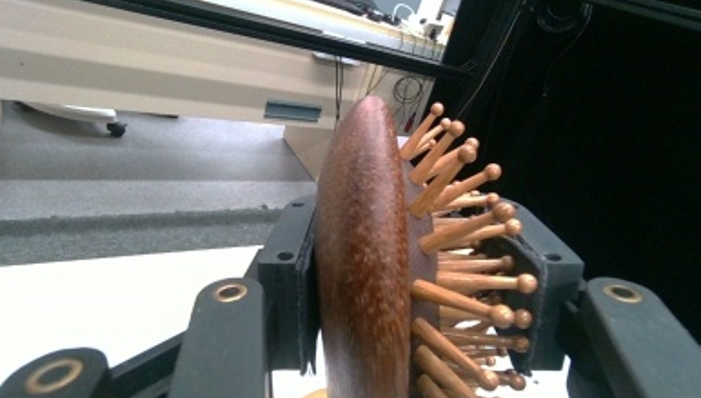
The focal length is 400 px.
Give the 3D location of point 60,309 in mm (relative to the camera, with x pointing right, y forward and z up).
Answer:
(-208, 287, -80)

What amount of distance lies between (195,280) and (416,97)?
1409 millimetres

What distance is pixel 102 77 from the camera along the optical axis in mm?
1126

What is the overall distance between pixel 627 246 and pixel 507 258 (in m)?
1.249

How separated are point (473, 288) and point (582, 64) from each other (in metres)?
1.357

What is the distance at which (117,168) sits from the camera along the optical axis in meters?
1.483

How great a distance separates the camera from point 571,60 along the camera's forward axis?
1.211 m

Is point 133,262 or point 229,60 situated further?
point 229,60

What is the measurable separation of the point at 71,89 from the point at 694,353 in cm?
138.4

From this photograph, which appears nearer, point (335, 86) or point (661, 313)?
point (661, 313)

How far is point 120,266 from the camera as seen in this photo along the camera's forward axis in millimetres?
345

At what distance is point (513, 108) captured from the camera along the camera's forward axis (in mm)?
1335

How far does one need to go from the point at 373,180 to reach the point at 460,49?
51.34 inches

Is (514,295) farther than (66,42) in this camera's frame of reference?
No

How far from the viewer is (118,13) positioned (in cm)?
104.5

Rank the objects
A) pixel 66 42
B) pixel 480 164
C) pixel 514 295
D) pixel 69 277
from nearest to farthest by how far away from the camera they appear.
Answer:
1. pixel 514 295
2. pixel 69 277
3. pixel 66 42
4. pixel 480 164

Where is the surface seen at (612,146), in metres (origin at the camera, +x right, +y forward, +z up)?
(0.760, 1.113, 0.153)

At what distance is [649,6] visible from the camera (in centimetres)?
94.8

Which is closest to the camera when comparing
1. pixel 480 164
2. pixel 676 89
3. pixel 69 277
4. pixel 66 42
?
pixel 69 277

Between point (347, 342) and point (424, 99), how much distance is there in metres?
1.615

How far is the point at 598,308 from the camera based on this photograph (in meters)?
0.066

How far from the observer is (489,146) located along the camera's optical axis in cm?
140.2

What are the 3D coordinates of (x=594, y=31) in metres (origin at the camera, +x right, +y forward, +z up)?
(0.723, 1.141, 0.495)
